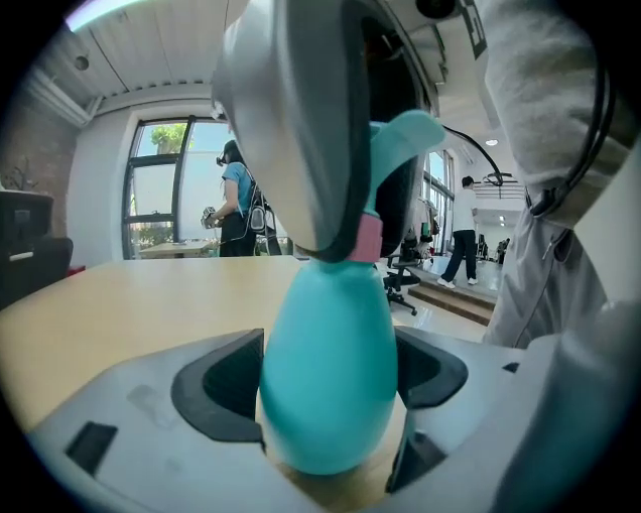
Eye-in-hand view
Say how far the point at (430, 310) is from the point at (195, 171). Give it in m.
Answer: about 3.80 m
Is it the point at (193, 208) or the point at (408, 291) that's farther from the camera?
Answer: the point at (408, 291)
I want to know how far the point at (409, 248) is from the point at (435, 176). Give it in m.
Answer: about 3.55 m
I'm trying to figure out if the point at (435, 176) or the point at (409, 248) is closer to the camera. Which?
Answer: the point at (409, 248)
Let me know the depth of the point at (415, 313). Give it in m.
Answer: about 1.64 m
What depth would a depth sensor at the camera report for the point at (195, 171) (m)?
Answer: about 1.64 m
